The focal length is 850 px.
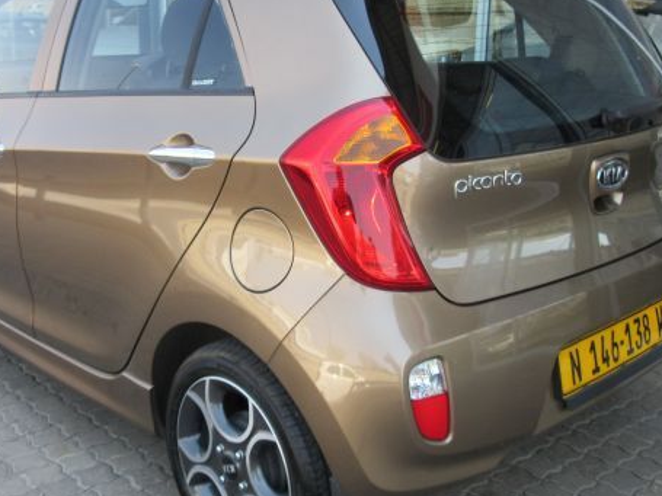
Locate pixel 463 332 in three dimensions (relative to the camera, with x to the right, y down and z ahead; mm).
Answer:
(297, 190, 1925)

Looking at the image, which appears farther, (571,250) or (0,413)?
(0,413)

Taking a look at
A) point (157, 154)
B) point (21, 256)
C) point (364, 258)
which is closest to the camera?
point (364, 258)

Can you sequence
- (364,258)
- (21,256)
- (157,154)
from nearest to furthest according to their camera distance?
(364,258) → (157,154) → (21,256)

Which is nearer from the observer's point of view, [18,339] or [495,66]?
[495,66]

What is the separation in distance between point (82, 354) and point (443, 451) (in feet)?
4.32

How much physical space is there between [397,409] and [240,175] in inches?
26.6

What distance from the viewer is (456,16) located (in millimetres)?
2095

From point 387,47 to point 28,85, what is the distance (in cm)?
151

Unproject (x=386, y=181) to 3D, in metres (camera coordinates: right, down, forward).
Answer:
(0.12, -0.15, 1.89)

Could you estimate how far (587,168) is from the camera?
7.16 feet

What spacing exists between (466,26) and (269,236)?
2.34 ft

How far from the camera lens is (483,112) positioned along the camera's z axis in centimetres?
202

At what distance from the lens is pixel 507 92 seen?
2.10 meters

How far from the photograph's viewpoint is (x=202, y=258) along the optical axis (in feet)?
7.12

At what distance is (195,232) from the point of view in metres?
2.20

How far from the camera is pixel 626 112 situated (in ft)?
7.72

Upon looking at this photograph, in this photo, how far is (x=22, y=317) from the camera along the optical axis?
299cm

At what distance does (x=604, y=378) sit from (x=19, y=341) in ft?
6.57

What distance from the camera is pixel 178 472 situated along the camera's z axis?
8.14 ft

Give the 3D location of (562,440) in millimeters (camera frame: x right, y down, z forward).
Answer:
(821, 682, 3050)

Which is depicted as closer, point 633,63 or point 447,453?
point 447,453

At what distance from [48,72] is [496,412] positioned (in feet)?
6.03
